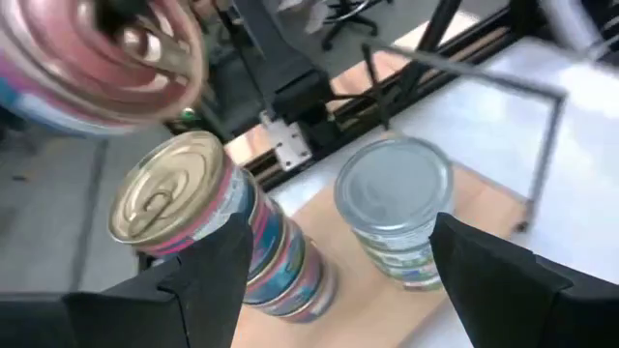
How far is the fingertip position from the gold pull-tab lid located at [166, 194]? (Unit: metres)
0.110

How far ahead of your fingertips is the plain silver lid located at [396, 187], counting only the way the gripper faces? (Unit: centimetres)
10.7

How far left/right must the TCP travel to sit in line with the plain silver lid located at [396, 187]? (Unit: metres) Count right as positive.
0.048

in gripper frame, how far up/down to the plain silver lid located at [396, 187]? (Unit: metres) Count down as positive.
0.026

